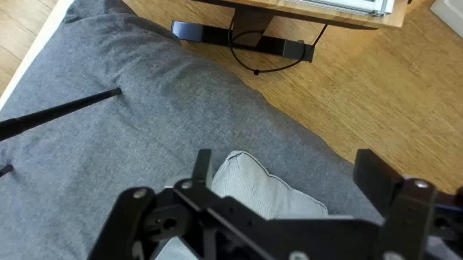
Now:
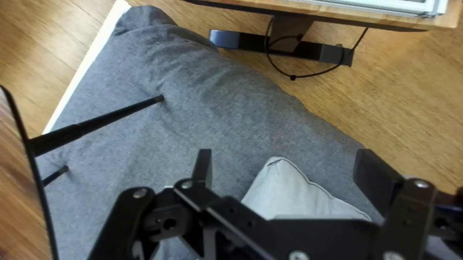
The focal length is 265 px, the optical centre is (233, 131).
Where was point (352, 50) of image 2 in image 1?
[313, 46]
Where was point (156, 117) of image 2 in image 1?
[112, 111]
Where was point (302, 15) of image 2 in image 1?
[263, 9]
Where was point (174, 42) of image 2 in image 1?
[132, 32]
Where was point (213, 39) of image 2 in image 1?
[176, 32]
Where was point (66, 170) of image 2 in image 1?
[10, 170]
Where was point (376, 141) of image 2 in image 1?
[334, 135]
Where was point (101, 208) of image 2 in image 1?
[52, 209]
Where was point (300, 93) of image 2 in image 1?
[263, 87]
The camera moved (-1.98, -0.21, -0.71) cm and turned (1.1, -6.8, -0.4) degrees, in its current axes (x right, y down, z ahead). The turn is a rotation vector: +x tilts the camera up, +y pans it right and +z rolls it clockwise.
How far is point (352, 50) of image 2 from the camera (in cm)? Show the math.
In image 1: (313, 46)
Lens distortion: small
Corrected for the turn = (313, 46) rotated by (-1.1, 6.8, 0.4) degrees = (349, 49)
Parallax in x = 349 − 352 = -3 px, too small to triangulate
Depth ≈ 115.8 cm
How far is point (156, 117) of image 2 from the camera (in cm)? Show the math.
In image 1: (112, 111)
Lens distortion: small
Corrected for the turn = (112, 111) rotated by (-1.1, 6.8, 0.4) degrees = (148, 116)
Parallax in x = 148 − 156 = -8 px, too small to triangulate
Depth ≈ 83.8 cm
